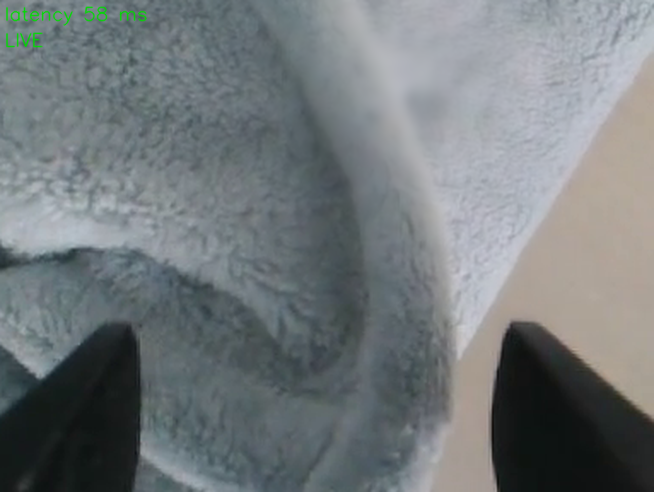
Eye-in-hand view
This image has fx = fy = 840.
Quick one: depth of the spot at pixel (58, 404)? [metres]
0.093 m
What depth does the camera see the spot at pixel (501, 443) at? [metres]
0.117 m
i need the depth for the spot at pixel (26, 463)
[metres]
0.082 m
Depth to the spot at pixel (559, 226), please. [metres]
0.192 m
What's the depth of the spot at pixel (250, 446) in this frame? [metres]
0.145 m
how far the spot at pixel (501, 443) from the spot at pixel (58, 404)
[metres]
0.058 m
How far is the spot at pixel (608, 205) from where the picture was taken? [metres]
0.189 m
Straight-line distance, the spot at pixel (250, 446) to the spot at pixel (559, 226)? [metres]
0.089 m
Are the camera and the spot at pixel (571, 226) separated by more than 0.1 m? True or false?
true
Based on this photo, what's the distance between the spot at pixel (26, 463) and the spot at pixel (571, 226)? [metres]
0.140 m
